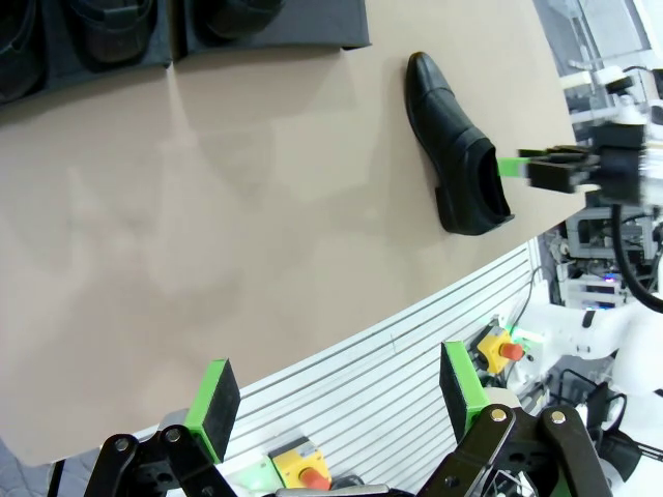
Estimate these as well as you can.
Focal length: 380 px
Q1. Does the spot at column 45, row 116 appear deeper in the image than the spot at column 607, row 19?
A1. no

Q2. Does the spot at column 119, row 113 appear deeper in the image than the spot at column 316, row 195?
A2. no

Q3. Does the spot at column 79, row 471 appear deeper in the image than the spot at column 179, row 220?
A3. yes

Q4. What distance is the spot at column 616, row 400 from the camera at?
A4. approximately 2105 millimeters

